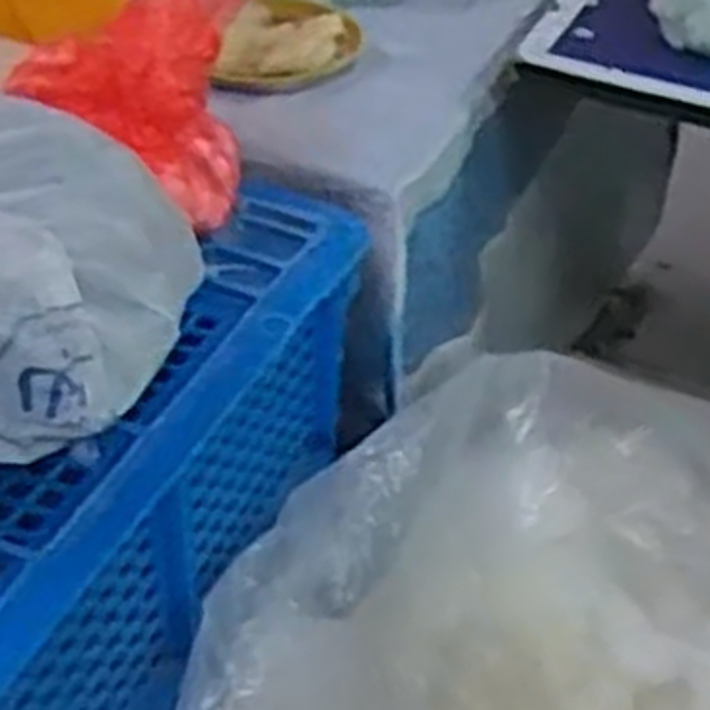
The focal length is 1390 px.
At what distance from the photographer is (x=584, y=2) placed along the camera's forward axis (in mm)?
987

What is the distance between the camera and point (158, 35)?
76.1 cm

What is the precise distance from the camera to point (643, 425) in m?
0.846

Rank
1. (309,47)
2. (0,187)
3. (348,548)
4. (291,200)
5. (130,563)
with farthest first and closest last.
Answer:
1. (309,47)
2. (291,200)
3. (348,548)
4. (130,563)
5. (0,187)

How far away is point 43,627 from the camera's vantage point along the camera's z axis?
58.9cm

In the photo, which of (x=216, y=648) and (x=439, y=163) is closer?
(x=216, y=648)

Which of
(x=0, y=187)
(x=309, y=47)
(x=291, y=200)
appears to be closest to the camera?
(x=0, y=187)

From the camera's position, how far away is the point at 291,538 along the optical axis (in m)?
0.732

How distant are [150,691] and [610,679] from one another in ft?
0.938

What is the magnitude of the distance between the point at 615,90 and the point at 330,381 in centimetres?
26.1

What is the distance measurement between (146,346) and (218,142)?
0.576ft

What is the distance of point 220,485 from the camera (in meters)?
0.739

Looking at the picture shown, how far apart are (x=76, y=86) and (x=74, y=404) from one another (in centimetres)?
24.5

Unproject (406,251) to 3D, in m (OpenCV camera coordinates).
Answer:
(0.031, -0.064, 0.854)

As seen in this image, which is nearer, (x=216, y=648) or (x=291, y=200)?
(x=216, y=648)

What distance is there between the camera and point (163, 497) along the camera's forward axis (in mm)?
657

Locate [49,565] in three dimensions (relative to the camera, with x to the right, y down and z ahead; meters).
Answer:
(-0.133, 0.092, 0.601)

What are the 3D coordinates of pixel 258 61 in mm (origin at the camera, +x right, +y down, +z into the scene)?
(-63, -195, 910)

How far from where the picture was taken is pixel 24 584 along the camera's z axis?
1.940ft

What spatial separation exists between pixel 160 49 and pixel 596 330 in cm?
83.2

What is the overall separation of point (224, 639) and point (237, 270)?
200 mm

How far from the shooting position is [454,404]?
2.637ft
